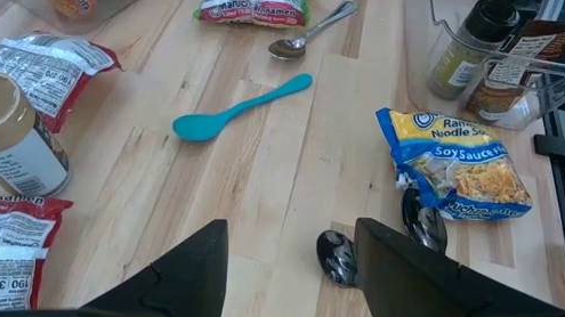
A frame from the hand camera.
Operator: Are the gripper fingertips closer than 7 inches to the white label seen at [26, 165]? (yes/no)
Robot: No
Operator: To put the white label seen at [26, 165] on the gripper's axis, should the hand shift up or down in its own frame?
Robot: Down
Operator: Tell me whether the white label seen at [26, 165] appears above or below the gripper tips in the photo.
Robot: Above
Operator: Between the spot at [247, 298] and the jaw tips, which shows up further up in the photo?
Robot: The jaw tips
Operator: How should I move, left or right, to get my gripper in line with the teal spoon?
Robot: Left
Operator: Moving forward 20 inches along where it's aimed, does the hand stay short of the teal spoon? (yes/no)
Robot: No
